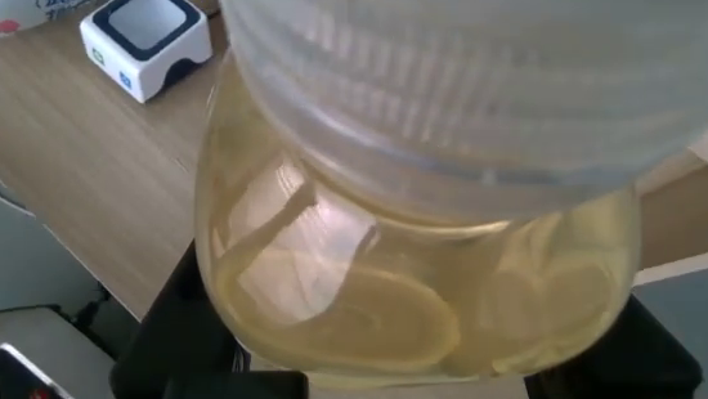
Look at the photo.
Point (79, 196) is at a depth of 40.0 cm.
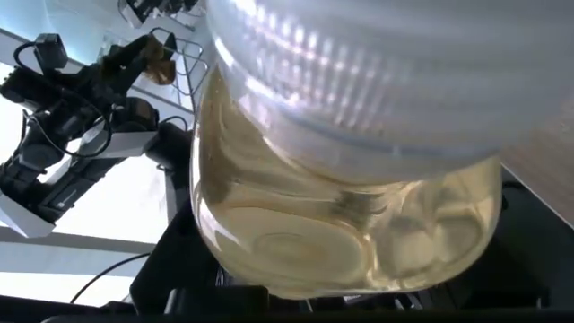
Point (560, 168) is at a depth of 29.6 cm.
